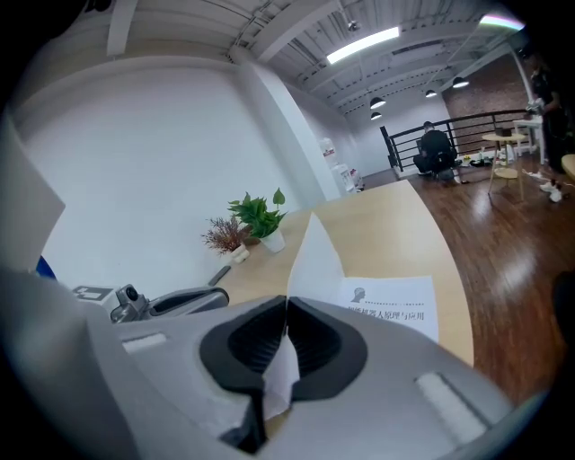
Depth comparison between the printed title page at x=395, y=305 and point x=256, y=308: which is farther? The printed title page at x=395, y=305
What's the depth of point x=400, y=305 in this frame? 17.1 cm
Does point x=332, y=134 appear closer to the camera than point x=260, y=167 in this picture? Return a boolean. False
